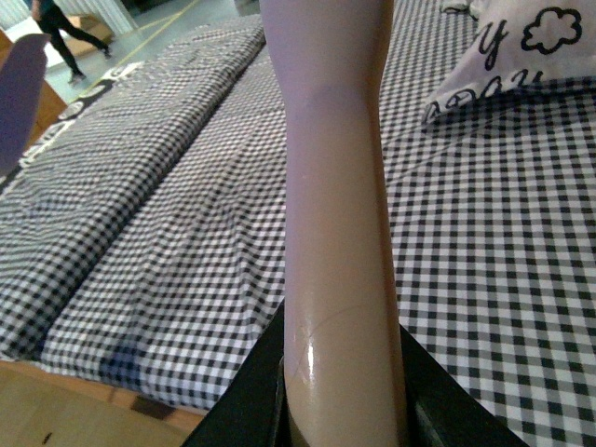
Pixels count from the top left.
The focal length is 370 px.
How far back from the lens is the brush near column 335, row 186 (millimetres)? Answer in JSON.
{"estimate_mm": 79}

depth check: the point at column 531, row 70 vs the point at column 288, row 300, which is farther
Answer in JSON.
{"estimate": "point at column 531, row 70"}

the depth at the point at column 61, row 278 (millimetres)? Answer in JSON.
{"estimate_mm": 705}

